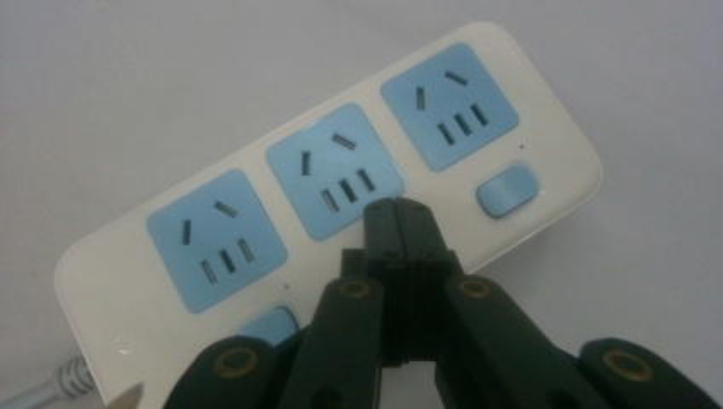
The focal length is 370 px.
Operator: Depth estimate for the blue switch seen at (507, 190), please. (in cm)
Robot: 11.1 cm.
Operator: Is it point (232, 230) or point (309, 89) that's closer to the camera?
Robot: Point (232, 230).
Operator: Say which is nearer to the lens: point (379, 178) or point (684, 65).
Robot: Point (379, 178).
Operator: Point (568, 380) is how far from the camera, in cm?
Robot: 5.0 cm.
